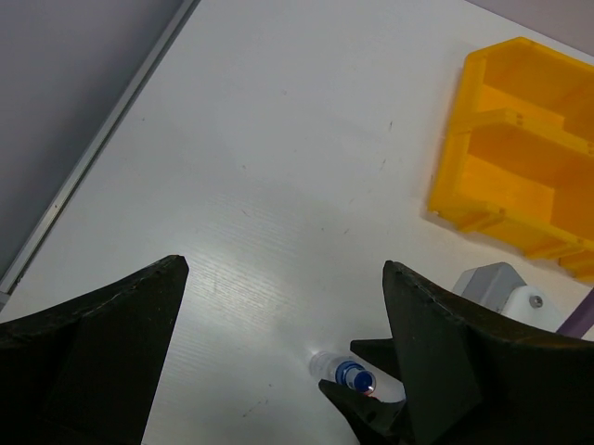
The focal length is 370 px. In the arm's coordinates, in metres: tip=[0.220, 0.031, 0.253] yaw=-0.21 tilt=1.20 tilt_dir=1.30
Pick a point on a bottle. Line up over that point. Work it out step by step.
Bottle: at (345, 373)
Where the gripper would land: (255, 312)
Error right in the picture ≈ 0.064 m
Error up in the picture ≈ -0.052 m
Picture right, in the arm's axes = (cos(yaw), sin(yaw)) = (cos(-0.21), sin(-0.21)) = (0.978, -0.208)
Picture up, in the arm's axes = (-sin(yaw), cos(yaw)) = (0.208, 0.978)
Move = error right × picture right + error up × picture up = 0.064 × (0.978, -0.208) + (-0.052) × (0.208, 0.978) = (0.052, -0.064) m
New position = tip + move = (0.220, 0.031) + (0.052, -0.064) = (0.272, -0.033) m
Distance to move = √(0.052² + (-0.064)²) = 0.082 m
Lined up to begin with (within 0.02 m)? 0.082 ≥ 0.02, so no
